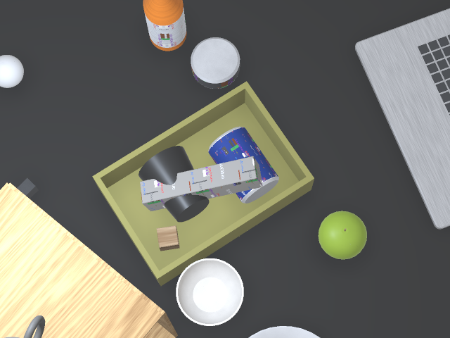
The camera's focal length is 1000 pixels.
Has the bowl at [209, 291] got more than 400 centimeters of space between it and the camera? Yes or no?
no
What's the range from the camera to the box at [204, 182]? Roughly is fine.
Close to 160 centimeters.
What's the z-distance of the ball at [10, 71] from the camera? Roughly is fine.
Close to 170 centimeters.
